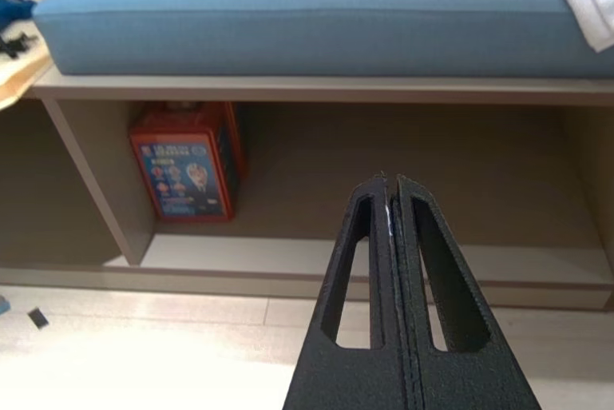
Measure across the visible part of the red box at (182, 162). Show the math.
True size ≈ 16.3 cm
Edge pixels: (139, 164), (237, 161)
Size in pixels = sqrt((237 - 139)^2 + (164 - 161)^2) = 98 px
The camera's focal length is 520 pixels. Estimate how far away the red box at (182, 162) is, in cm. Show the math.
Depth = focal length * true size / size in pixels = 520 * 16.3 / 98 = 86.5 cm
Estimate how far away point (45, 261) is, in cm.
88.8
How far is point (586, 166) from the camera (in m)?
0.943
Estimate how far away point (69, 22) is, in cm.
58.2
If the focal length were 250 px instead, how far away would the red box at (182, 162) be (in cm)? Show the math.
Depth = focal length * true size / size in pixels = 250 * 16.3 / 98 = 41.6 cm
